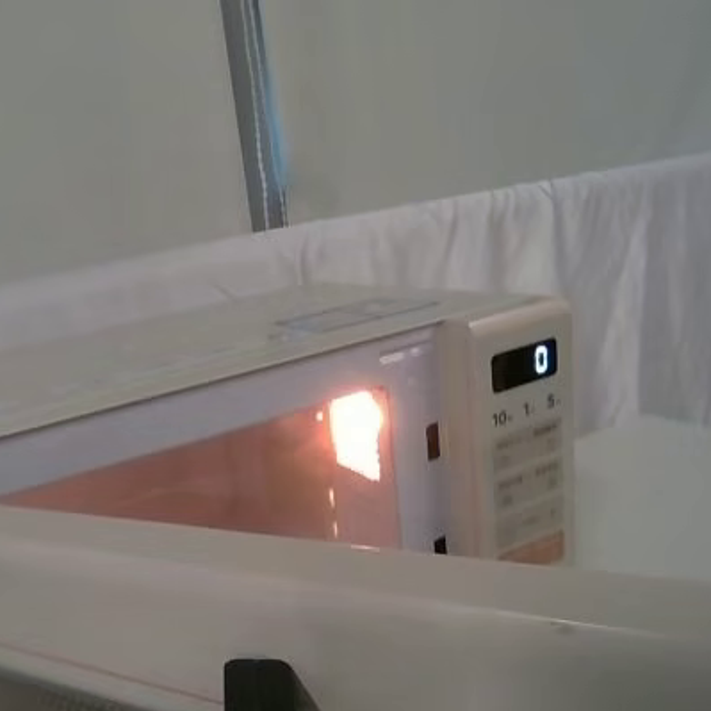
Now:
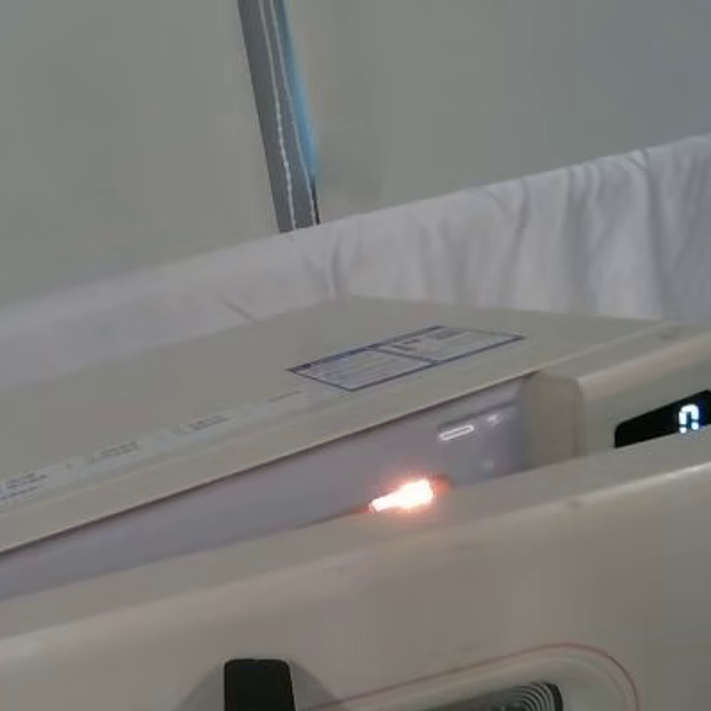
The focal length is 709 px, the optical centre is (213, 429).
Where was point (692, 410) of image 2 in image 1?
[543, 351]
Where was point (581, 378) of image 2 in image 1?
[471, 323]
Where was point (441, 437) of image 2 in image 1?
[381, 361]
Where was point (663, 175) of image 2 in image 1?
[566, 201]
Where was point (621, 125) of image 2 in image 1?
[541, 158]
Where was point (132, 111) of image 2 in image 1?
[132, 122]
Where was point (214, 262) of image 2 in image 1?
[206, 251]
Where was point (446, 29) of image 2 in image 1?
[398, 69]
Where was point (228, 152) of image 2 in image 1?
[212, 162]
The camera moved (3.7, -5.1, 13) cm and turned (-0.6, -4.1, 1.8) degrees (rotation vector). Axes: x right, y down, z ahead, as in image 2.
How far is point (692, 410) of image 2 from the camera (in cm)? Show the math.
In image 1: (543, 351)
Lens distortion: small
With the camera's turn undone = (543, 351) rotated by (0.6, 4.1, -1.8) degrees = (605, 329)
Shift in x = 605 - 692 = -87 px
Pixels from centre = 605 - 213 = 392 px
Depth = (focal length × move right - pixels from centre × move ahead) / shift = (709 × 3.7 - 392 × 13) / (-87) = (2623.3 - 5096) / (-87) = -2472.7 / (-87) = 28.4 cm
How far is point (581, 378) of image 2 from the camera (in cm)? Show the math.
In image 1: (471, 323)
Lens distortion: small
With the camera's turn undone = (471, 323) rotated by (0.6, 4.1, -1.8) degrees = (527, 303)
Shift in y = 303 - 378 = -75 px
Pixels from centre = 303 - 429 = -126 px
Depth = (focal length × move down - pixels from centre × move ahead) / shift = (709 × (-5.1) - (-126) × 13) / (-75) = (-3615.9 - (-1638)) / (-75) = -1977.9 / (-75) = 26.4 cm
